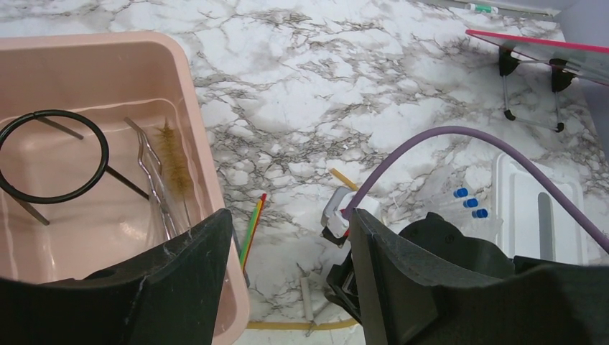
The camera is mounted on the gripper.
If this photo were cropped to just its left half, would most of the tub at (200, 166) survive the crop?
Answer: yes
Would a gripper nudging the tub at (200, 166) straight to the image's closest side edge push it left or right?
Answer: left
In a vertically flipped version of this photo, is the brush at (174, 158) on the left or right?
Answer: left
